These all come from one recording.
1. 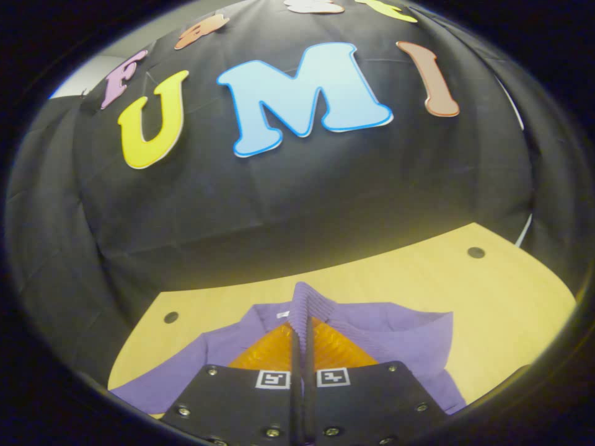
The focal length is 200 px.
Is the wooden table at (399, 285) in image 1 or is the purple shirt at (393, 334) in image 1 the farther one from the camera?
wooden table
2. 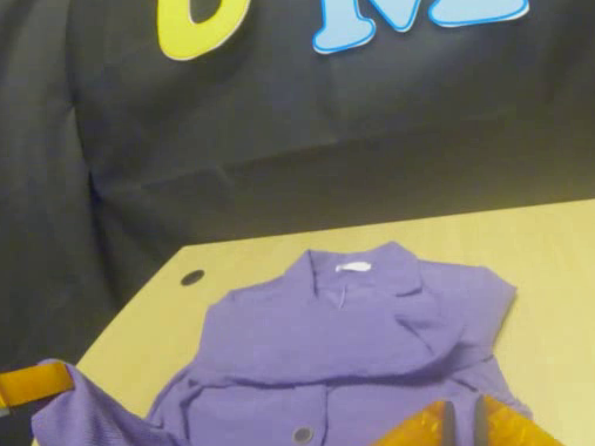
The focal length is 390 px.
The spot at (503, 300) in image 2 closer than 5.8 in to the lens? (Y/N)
N
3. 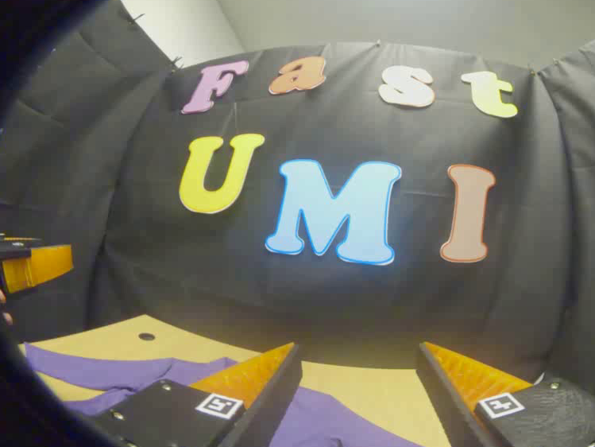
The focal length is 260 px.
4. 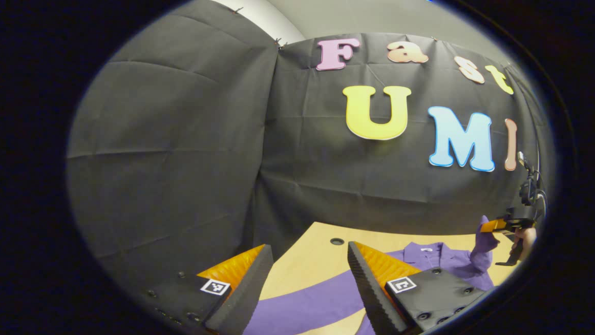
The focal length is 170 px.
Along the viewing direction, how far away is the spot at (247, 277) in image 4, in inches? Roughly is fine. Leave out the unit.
3
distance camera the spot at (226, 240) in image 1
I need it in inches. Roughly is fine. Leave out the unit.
19
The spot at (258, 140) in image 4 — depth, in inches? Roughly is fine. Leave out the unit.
43
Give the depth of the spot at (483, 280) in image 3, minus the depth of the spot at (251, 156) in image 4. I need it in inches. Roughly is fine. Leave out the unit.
-20
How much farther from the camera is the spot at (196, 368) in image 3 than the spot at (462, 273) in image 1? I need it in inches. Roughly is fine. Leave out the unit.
6
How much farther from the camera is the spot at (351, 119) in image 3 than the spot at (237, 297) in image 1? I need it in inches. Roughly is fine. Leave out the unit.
10
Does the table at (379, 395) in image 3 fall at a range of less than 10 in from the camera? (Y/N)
N
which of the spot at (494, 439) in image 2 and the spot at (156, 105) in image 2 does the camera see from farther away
spot at (156, 105) in image 2
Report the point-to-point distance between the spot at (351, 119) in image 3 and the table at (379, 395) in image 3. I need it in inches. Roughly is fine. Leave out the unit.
33
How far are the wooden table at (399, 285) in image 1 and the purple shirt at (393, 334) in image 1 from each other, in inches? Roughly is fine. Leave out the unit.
6
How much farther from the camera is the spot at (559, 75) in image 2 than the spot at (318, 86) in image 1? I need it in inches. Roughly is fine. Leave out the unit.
4
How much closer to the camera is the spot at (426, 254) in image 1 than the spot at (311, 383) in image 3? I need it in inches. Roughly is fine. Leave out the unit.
3
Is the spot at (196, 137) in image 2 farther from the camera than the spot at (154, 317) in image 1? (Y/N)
Y
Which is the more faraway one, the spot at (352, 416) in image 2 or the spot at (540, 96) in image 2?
spot at (540, 96) in image 2
